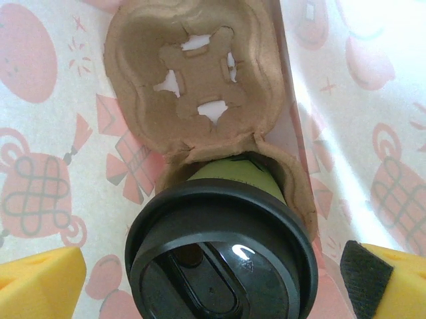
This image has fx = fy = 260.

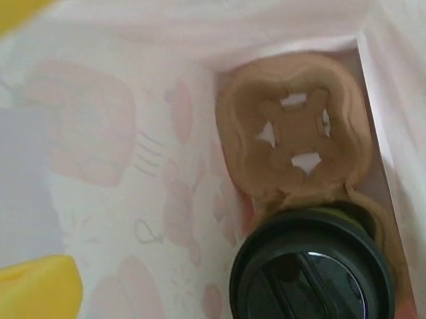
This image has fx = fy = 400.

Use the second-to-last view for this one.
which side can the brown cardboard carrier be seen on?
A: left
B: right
A
